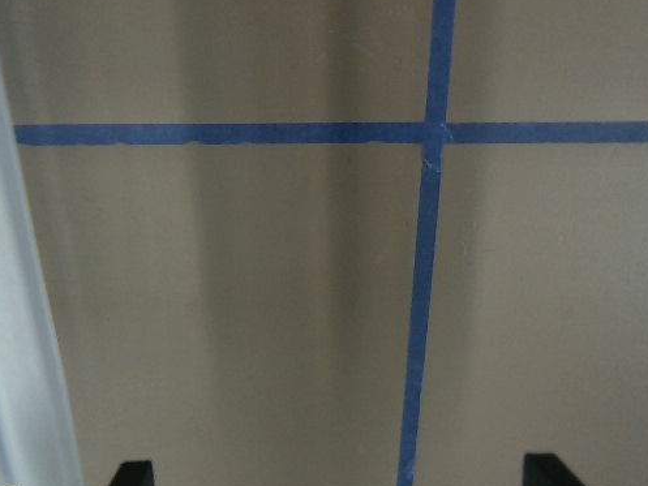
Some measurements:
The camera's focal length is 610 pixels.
From the camera's viewpoint, the farther of the spot at (399, 115) and the spot at (592, 364) is the spot at (592, 364).
The spot at (567, 426) appears at a camera distance of 360 mm.
Measured from the camera, the spot at (67, 119) is 281 mm away.
The depth of the spot at (618, 318) is 336 mm.
The distance from the camera to the spot at (236, 151) comes out to 291 mm.
Along the camera's viewing axis, the spot at (533, 158) is 301 mm out.
